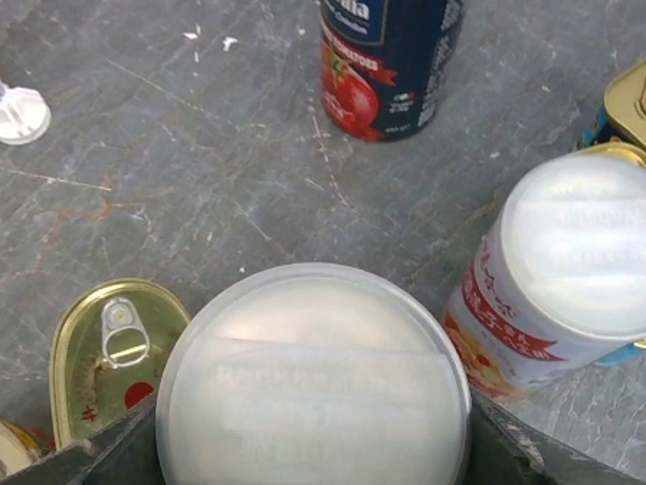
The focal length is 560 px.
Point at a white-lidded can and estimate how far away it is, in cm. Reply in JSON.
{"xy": [587, 265], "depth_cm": 17.5}
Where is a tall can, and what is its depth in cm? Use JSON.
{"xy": [390, 29], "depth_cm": 24.7}
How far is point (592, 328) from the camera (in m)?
0.171
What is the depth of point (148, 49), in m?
0.349
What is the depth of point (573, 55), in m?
0.348
